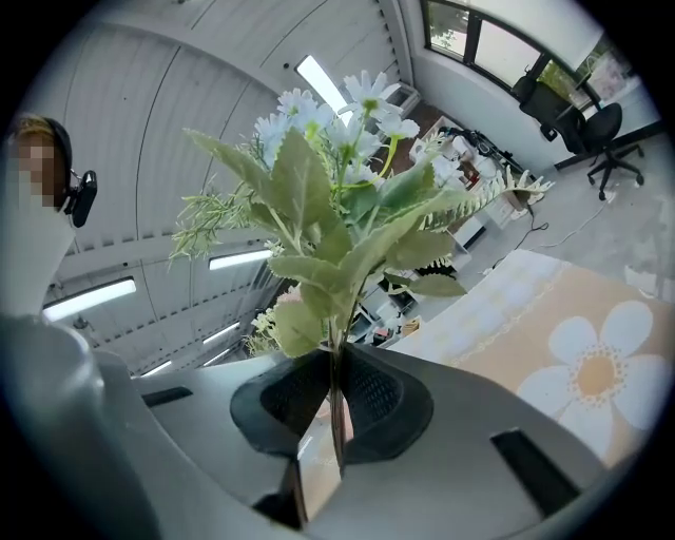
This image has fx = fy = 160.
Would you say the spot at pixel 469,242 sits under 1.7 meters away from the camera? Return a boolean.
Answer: False
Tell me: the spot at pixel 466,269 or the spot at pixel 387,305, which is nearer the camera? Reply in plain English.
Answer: The closer one is the spot at pixel 466,269.
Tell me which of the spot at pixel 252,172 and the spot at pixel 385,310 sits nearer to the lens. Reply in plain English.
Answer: Going with the spot at pixel 252,172.
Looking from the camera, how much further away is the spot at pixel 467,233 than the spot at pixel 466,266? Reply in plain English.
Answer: About 0.36 meters further away.
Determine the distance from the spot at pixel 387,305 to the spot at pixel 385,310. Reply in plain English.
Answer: Straight line: 0.10 meters.
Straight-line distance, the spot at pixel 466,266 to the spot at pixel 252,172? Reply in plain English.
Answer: About 2.80 meters apart.
